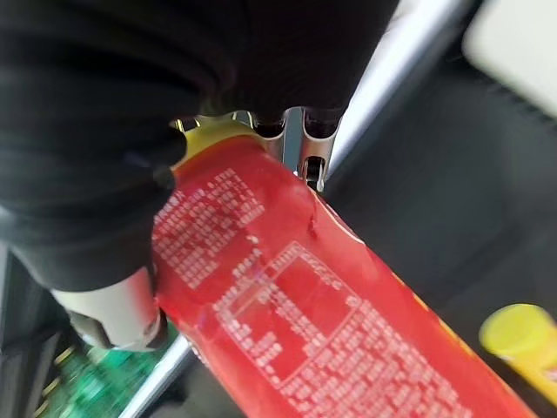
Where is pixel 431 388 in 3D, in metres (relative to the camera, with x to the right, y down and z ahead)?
(0.048, 0.048, 0.080)

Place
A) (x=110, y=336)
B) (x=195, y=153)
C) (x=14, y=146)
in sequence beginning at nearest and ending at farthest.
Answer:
(x=14, y=146) → (x=110, y=336) → (x=195, y=153)

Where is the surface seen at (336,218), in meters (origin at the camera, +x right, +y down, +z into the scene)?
(0.026, -0.002, 0.101)

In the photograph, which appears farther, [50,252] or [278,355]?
[278,355]

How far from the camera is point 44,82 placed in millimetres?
38

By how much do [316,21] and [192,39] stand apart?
0.025 m

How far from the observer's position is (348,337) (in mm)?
82

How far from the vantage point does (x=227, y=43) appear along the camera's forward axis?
0.050 meters

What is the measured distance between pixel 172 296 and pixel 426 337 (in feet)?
0.265

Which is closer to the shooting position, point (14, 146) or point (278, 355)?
point (14, 146)

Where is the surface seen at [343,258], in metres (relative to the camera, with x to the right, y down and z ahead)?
(0.026, 0.012, 0.092)

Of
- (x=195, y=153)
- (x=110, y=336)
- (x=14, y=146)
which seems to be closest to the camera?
(x=14, y=146)

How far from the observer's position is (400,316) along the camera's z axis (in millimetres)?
86

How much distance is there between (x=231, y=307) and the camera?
0.280 ft

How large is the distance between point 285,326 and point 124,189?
59 millimetres

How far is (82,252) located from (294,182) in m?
0.072

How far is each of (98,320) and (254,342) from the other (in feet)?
0.140

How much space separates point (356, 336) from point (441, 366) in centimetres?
2.7

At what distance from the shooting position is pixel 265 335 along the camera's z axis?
0.083 metres

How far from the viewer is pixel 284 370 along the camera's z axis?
0.080m

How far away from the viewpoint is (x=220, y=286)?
0.287 ft

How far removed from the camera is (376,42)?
0.213 ft
